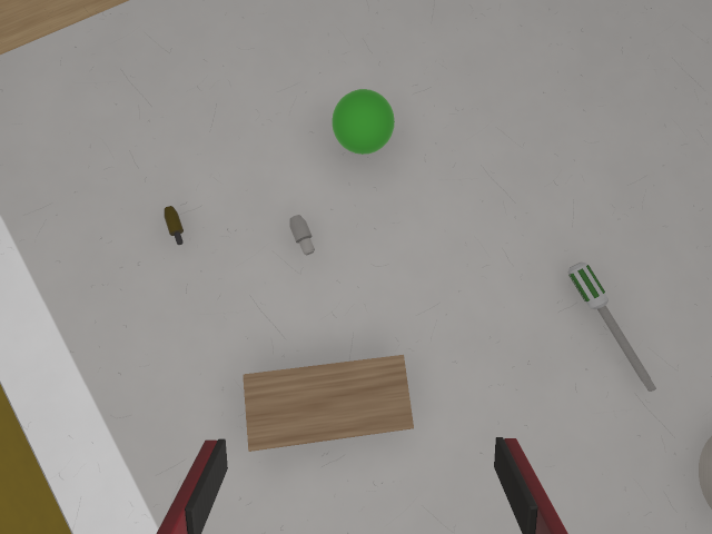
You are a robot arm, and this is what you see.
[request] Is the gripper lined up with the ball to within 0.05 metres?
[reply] No.
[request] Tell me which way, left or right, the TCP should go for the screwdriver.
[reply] right
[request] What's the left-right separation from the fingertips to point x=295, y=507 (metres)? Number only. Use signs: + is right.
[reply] -0.052
